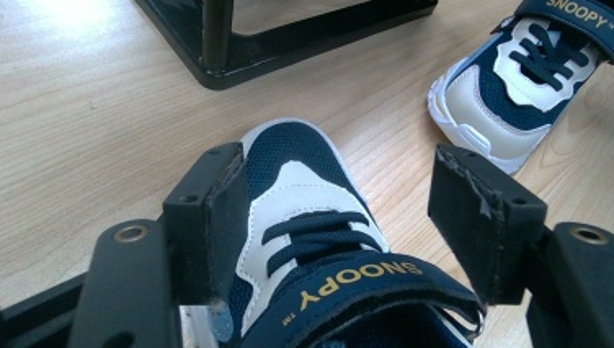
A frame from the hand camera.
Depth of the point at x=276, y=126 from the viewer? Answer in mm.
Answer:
~177 millimetres
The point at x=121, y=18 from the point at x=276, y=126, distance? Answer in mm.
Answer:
~161 millimetres
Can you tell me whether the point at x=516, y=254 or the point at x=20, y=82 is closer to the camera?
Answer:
The point at x=516, y=254
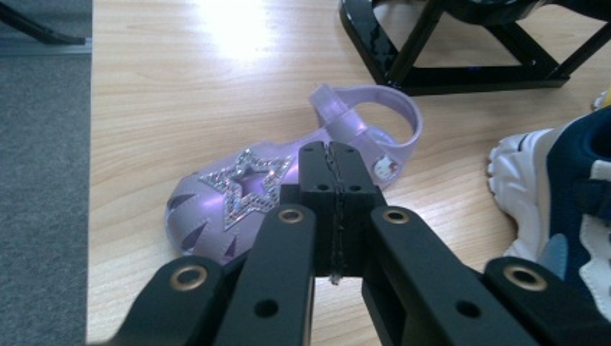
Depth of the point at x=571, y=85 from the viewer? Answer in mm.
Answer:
~397 millimetres
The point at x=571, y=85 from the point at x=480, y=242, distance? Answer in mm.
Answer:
~311 millimetres
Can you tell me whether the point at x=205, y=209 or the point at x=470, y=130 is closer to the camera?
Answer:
The point at x=205, y=209
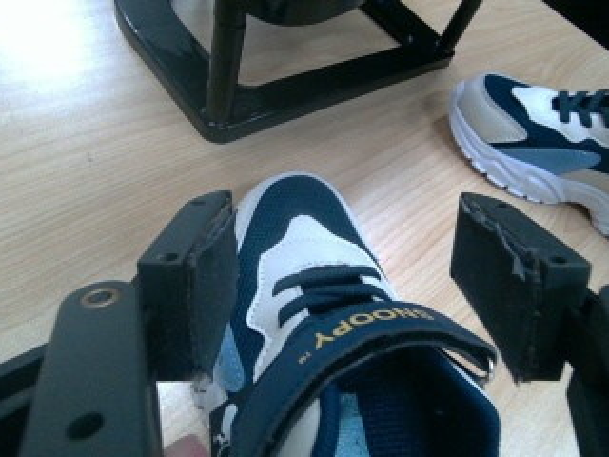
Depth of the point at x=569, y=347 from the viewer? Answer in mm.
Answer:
~74 millimetres
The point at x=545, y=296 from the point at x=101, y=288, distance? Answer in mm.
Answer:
~82 millimetres
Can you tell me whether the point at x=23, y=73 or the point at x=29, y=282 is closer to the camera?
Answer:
The point at x=29, y=282
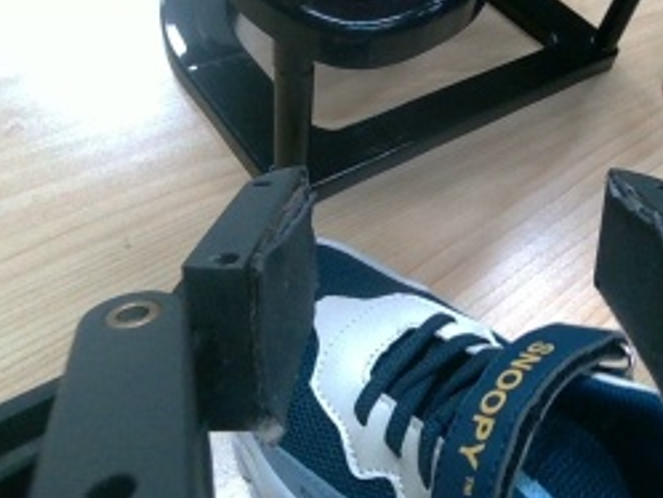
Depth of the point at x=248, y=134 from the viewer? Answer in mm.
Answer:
~294 millimetres
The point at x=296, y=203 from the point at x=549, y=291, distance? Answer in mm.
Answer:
~201 millimetres
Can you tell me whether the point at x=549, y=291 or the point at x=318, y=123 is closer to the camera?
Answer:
The point at x=549, y=291
